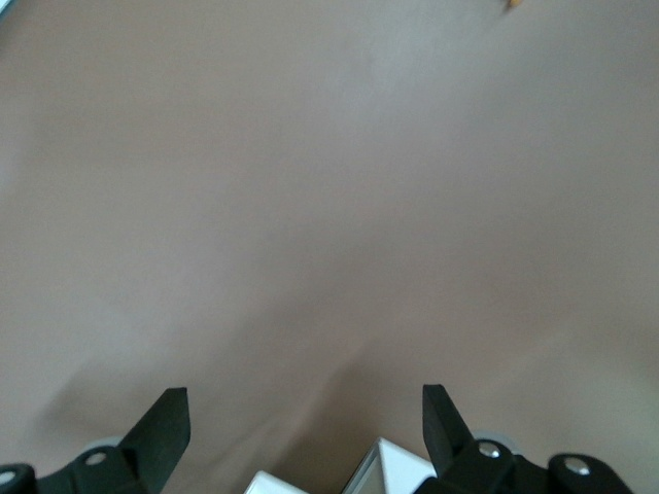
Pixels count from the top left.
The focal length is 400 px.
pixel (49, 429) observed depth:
552 millimetres
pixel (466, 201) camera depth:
469 millimetres
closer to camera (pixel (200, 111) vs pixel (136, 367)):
pixel (200, 111)
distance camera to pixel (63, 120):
463 millimetres
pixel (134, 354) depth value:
523 millimetres
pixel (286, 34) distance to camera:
436 millimetres
